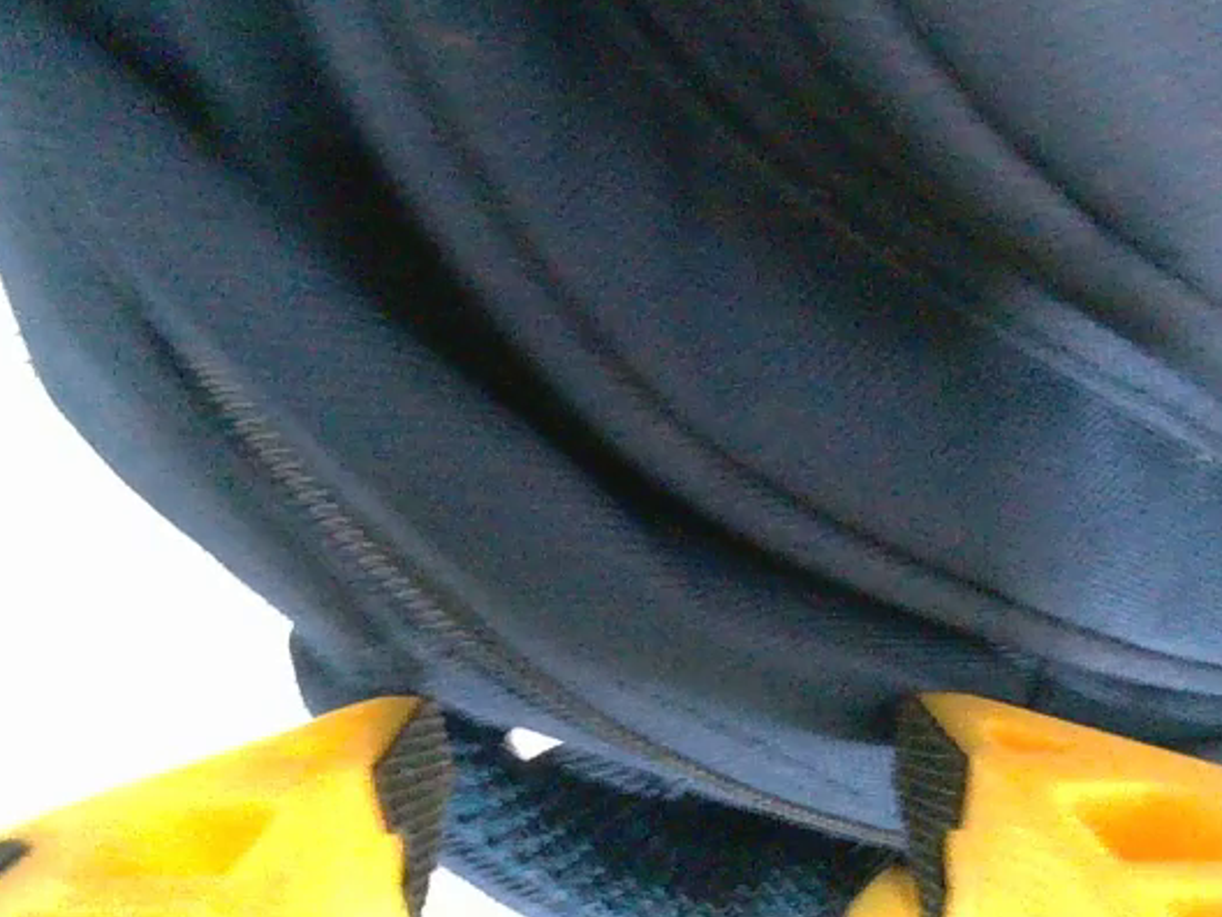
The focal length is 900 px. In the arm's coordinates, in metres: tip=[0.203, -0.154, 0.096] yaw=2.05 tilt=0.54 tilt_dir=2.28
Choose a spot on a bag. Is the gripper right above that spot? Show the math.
Bag: at (713, 299)
Going straight down, the gripper lands at: (667, 725)
Error right in the picture ≈ 0.008 m
Error up in the picture ≈ 0.043 m
Picture right, in the arm's axes = (cos(yaw), sin(yaw)) = (cos(2.05), sin(2.05)) = (-0.461, 0.887)
Picture up, in the arm's axes = (-sin(yaw), cos(yaw)) = (-0.887, -0.461)
Move = error right · picture right + error up · picture up = 0.008 · (-0.461, 0.887) + 0.043 · (-0.887, -0.461) = (-0.042, -0.013) m
Goal = tip + move = (0.203, -0.154) + (-0.042, -0.013) = (0.161, -0.167) m
Distance to move = √((-0.042)² + (-0.013)²) = 0.044 m
Lined up (within 0.02 m)? 0.044 ≥ 0.02, so no
